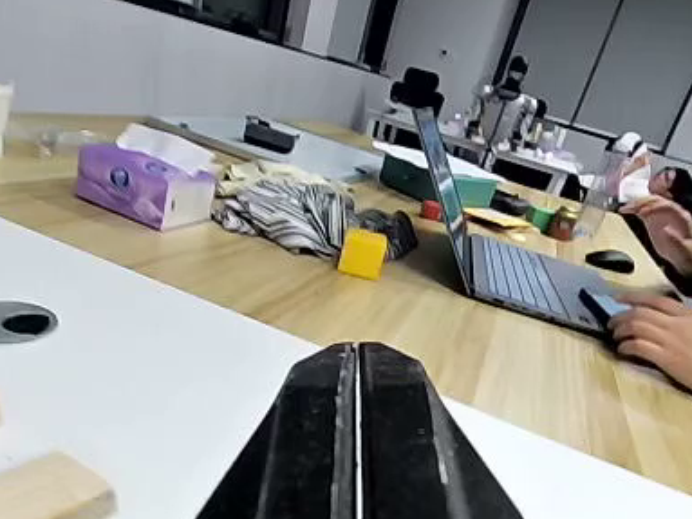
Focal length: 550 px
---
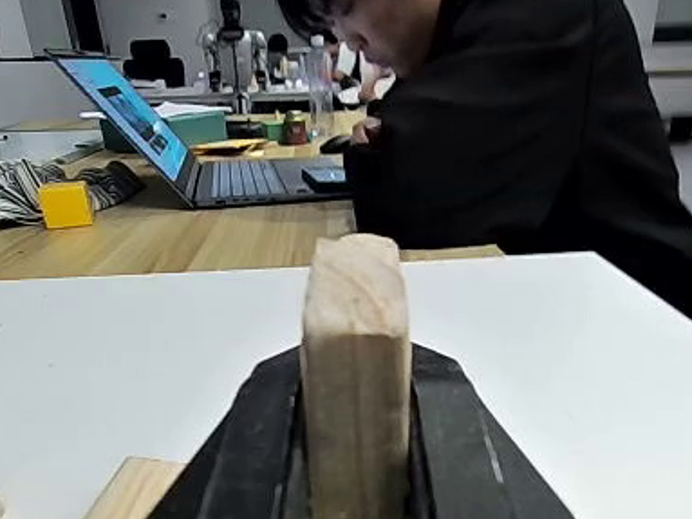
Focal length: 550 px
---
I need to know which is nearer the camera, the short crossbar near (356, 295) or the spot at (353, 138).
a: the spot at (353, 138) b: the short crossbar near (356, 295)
b
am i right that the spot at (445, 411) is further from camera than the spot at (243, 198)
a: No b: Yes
a
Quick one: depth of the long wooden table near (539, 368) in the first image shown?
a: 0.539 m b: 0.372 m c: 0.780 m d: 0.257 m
a
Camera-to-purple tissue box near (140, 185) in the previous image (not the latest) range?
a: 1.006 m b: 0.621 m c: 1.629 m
b
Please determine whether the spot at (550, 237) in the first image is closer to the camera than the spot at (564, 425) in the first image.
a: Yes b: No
b
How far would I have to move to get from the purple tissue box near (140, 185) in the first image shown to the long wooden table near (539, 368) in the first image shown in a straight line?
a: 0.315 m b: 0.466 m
b
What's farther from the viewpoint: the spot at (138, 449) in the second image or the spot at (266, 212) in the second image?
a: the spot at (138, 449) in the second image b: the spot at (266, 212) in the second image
b
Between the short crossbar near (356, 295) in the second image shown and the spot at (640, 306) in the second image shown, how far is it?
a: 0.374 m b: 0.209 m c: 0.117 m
a
